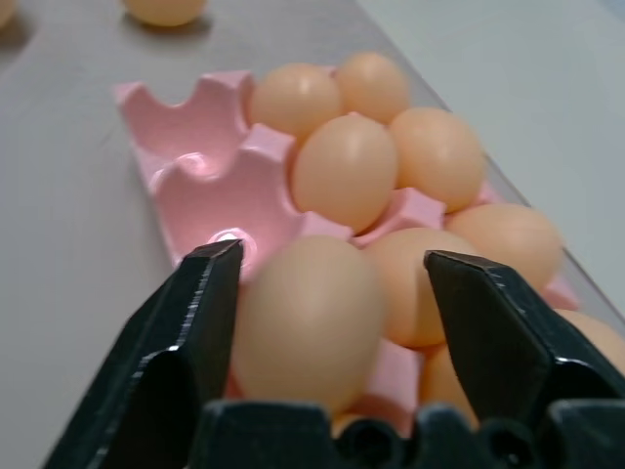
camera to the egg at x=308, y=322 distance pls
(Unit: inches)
about 3.5 inches
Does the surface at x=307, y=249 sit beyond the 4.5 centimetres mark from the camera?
yes
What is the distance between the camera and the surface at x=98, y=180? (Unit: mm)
about 151 millimetres
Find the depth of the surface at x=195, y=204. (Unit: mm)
about 134 millimetres
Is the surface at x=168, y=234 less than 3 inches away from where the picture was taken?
no
